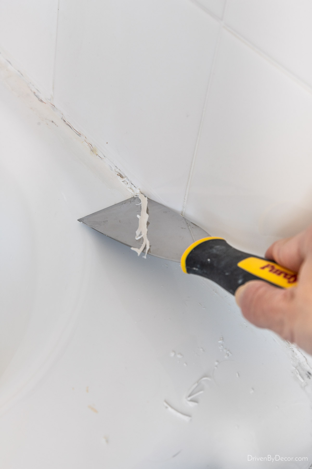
[request] Please, the length of the stainless steel blade near (x=158, y=227)?
[reply] Approx. 91 millimetres.
[request] Roughly how far is the stainless steel blade near (x=158, y=227) from the putty knife near (x=186, y=246) in the actual scene?
[reply] Approx. 31 millimetres.
